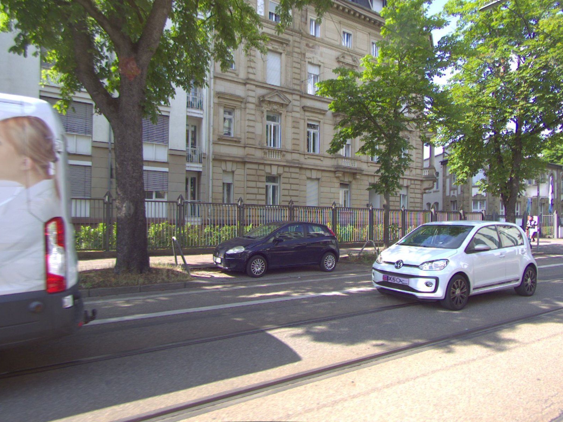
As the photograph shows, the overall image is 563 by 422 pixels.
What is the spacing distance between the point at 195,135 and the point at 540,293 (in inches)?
692

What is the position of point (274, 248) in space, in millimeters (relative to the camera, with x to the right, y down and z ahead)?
(-212, 986, 9614)

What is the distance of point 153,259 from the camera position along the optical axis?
1096cm

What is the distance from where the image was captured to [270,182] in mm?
22262

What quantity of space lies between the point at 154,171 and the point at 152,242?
6676 millimetres

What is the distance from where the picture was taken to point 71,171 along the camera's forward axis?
118 inches

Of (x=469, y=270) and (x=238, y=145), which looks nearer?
(x=469, y=270)

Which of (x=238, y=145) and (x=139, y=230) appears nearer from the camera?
(x=139, y=230)

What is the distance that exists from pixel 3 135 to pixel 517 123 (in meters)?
20.1

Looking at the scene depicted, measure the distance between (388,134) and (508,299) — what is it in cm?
780

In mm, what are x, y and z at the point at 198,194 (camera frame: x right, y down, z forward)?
(-4823, -914, 19852)

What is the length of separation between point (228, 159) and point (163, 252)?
9223 millimetres

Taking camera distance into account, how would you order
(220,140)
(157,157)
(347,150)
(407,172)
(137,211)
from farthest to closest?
(407,172), (347,150), (220,140), (157,157), (137,211)

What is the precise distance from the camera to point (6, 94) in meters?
2.75

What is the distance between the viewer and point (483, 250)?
257 inches

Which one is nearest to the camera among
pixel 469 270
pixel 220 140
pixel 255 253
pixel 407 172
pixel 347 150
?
pixel 469 270

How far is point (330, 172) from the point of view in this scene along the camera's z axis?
2488cm

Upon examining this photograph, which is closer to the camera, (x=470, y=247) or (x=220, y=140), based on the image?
(x=470, y=247)

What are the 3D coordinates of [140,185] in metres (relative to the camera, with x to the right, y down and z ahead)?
(-3.45, -0.61, 8.33)

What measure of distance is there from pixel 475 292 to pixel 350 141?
19.9 meters

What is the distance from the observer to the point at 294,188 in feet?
75.2

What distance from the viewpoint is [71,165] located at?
299cm

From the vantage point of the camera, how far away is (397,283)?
628 cm
